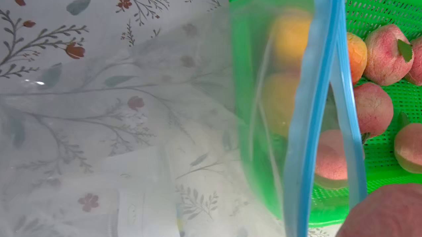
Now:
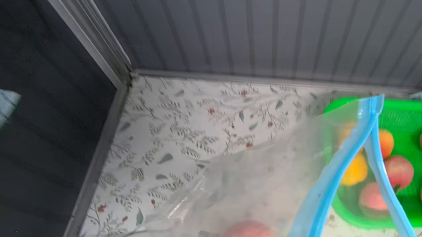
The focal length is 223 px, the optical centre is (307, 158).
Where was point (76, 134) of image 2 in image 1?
out of view
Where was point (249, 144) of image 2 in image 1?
[72, 46]
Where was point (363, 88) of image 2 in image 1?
out of view
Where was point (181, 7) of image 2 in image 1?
out of view
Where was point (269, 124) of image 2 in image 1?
[123, 2]
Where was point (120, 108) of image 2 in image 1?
out of view
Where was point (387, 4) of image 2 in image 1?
out of view
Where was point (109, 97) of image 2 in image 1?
out of view
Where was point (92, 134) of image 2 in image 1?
out of view
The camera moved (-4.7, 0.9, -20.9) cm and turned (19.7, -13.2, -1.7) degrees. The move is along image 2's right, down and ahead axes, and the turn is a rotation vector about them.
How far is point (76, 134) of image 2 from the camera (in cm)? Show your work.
Match in image 1: out of view, so can't triangulate
Depth ≈ 46.6 cm
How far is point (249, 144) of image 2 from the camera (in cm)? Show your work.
Match in image 1: (72, 46)
Lens distortion: small, but non-square pixels can throw off triangulation
Depth ≈ 51.5 cm
